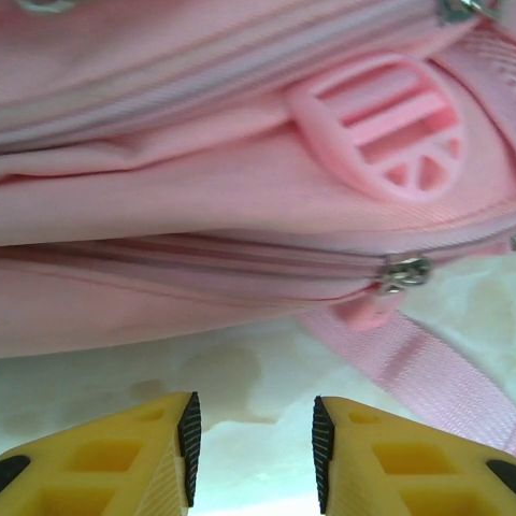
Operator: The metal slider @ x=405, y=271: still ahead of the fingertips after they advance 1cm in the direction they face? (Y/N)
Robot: Y.
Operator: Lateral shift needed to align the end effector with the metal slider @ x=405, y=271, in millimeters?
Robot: Close to 37mm to the right.
